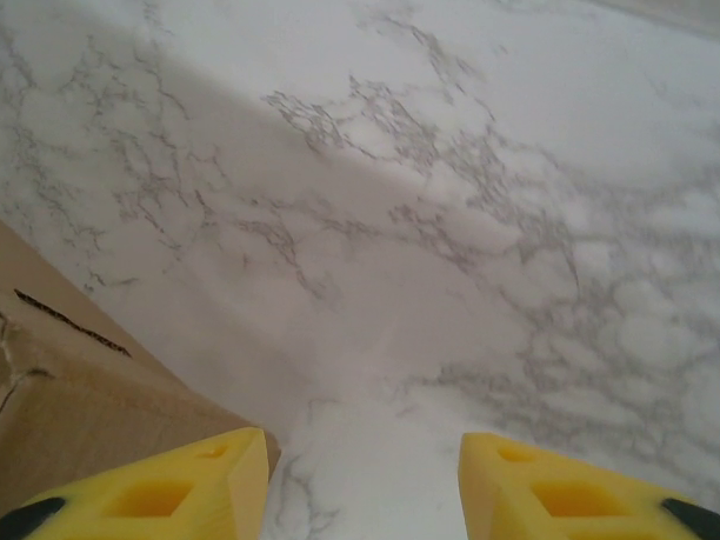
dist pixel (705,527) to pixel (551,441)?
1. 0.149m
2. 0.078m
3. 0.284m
1

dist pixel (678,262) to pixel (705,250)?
0.016m

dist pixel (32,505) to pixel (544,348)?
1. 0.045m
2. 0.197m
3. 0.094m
2

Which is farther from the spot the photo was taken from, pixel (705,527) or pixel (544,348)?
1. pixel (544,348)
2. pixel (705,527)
1

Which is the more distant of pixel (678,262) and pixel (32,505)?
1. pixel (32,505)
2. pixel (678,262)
2

